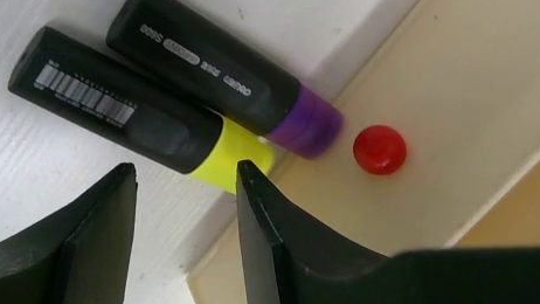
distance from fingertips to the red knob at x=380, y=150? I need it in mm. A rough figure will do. 75 mm.
